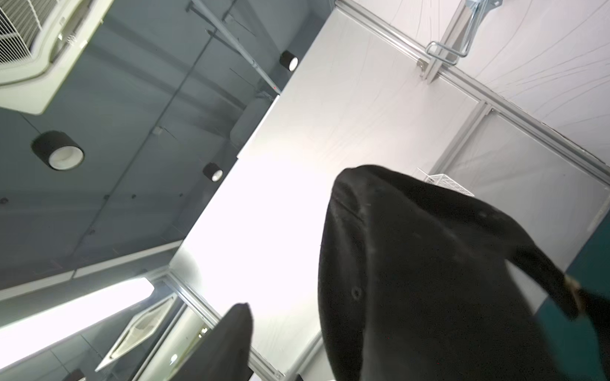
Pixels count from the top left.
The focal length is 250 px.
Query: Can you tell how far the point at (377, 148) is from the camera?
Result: Roughly 73.7 cm.
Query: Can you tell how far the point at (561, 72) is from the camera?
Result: Roughly 45.9 cm.
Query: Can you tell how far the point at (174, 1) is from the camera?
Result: Roughly 196.0 cm.
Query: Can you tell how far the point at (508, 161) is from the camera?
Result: Roughly 65.7 cm.
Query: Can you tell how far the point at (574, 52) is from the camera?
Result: Roughly 41.3 cm.
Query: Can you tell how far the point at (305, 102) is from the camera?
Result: Roughly 78.4 cm.
